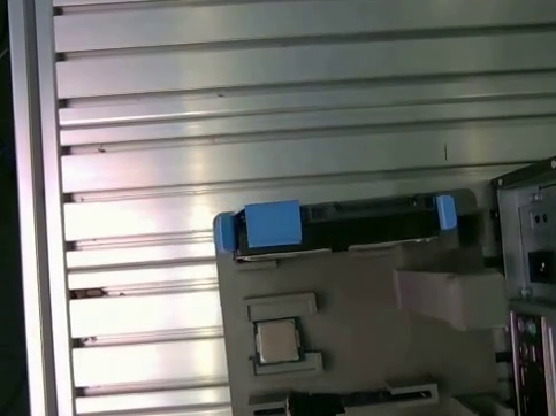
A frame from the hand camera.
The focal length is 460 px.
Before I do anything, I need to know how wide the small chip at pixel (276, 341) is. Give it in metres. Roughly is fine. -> 0.04
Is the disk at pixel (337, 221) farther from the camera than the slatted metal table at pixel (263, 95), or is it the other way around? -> slatted metal table
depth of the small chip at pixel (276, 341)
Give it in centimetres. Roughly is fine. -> 36
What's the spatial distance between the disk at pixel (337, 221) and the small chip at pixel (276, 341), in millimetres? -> 163
